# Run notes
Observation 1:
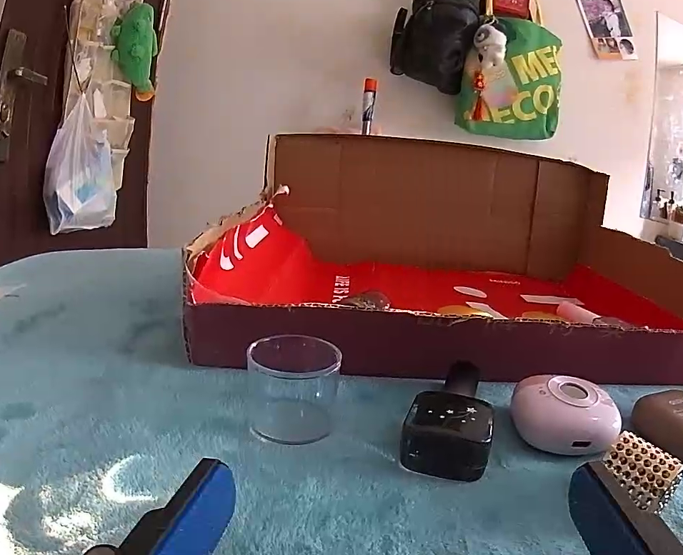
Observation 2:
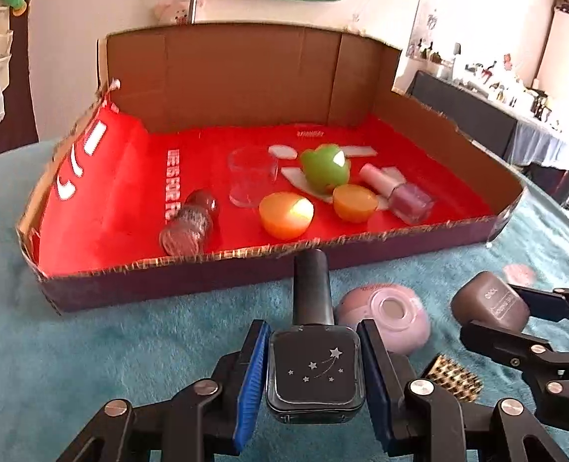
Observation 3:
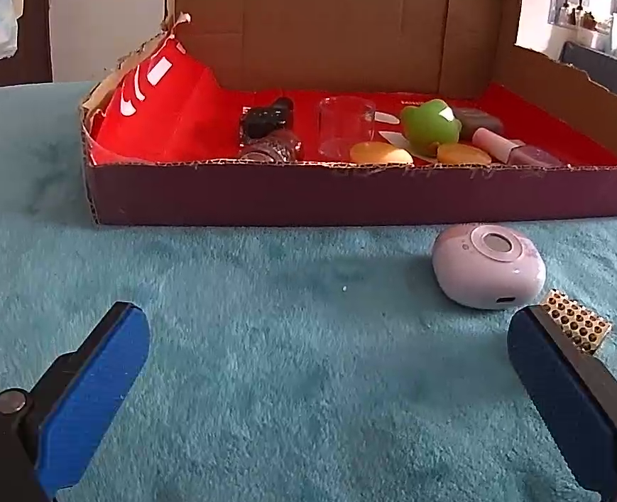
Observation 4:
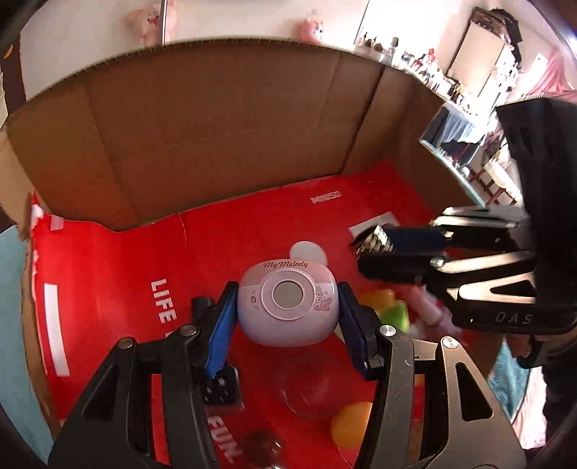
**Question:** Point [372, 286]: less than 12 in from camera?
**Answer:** Yes.

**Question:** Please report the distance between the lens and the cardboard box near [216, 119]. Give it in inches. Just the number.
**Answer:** 5.0

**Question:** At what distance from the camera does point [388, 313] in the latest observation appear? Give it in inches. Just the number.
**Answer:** 5.0

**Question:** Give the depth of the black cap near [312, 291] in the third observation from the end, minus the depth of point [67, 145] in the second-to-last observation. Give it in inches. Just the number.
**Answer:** -6.8

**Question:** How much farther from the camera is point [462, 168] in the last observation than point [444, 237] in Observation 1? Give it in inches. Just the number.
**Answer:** 45.2

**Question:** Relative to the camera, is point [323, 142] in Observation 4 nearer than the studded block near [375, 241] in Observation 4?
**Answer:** No.

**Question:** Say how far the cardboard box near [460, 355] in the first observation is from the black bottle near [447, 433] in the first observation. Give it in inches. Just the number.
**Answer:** 2.9

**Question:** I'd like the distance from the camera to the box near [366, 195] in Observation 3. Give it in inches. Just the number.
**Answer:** 8.2

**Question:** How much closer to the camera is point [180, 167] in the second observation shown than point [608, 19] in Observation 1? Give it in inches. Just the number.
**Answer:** 35.8

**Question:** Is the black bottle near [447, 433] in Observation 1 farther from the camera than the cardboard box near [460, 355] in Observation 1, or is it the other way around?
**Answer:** cardboard box

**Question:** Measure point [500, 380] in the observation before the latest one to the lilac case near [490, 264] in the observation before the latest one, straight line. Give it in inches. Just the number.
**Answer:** 1.9

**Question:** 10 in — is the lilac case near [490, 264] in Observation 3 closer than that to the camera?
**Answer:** Yes.

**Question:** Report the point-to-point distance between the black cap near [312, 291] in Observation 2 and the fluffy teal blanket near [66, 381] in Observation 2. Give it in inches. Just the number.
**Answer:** 5.4

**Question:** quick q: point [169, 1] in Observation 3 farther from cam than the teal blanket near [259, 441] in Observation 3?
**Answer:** Yes.

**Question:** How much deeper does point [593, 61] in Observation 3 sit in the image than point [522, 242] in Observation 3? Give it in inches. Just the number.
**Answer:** 39.2

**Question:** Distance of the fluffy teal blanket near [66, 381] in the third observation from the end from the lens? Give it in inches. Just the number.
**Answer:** 4.6

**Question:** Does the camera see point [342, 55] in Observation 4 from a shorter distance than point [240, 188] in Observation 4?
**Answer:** Yes.

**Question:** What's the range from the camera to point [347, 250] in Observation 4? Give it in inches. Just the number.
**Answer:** 7.6

